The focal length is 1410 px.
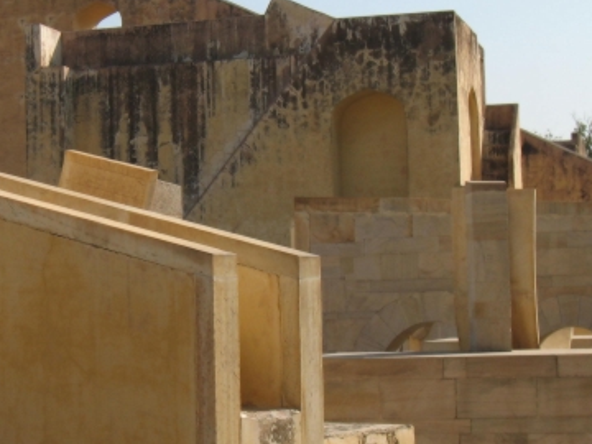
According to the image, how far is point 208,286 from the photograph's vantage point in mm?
5430

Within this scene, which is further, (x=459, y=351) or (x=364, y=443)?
(x=459, y=351)

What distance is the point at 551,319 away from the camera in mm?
12777

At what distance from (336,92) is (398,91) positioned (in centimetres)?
75

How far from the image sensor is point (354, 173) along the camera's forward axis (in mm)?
17288

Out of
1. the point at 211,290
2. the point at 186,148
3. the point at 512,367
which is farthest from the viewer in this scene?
the point at 186,148

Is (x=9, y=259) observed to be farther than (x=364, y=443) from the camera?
No

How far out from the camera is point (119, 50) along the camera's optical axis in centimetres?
1832

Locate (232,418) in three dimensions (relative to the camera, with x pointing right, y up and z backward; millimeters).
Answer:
(-248, -767, -5506)

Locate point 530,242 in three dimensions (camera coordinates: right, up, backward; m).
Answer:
(1.63, -0.14, -10.00)

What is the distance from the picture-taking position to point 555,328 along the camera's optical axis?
1278 cm

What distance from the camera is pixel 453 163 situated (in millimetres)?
16605

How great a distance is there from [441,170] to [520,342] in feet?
21.8

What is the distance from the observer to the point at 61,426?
5.81 meters

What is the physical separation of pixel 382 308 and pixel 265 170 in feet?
15.4

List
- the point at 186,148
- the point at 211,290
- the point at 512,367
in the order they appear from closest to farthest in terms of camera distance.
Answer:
the point at 211,290
the point at 512,367
the point at 186,148

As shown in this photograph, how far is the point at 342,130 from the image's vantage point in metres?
17.3

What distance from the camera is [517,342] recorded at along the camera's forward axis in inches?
400

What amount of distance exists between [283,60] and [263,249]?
38.2ft

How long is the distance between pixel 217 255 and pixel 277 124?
11.8 m

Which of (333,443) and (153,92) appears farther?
(153,92)

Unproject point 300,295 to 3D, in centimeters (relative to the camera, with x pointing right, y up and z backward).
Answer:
(2, -31, -605)

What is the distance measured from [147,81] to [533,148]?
5603 mm
